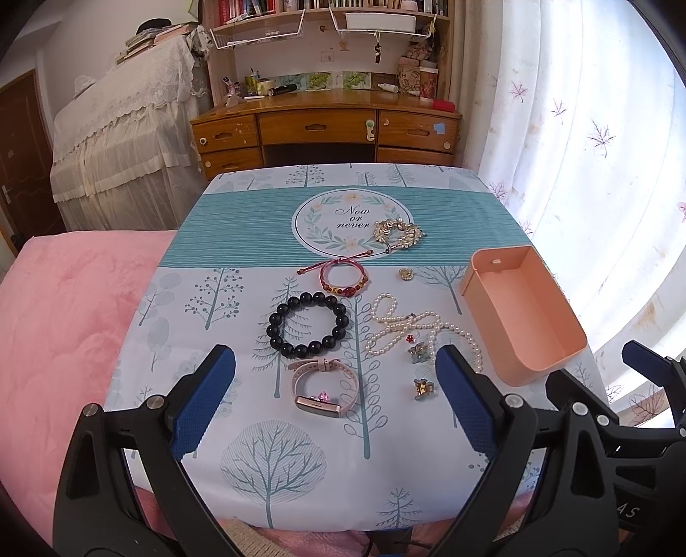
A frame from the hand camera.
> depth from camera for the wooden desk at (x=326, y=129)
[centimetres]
Close to 97.2 cm.
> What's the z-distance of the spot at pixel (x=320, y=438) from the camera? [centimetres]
I'd say 21.0 cm.
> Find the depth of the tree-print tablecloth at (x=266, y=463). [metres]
The camera is 0.190 m from the tree-print tablecloth at (x=266, y=463).
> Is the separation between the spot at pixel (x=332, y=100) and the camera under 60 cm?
No.
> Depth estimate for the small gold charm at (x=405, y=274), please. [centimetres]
Maybe 34.5 cm.
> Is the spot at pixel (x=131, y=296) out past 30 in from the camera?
No.
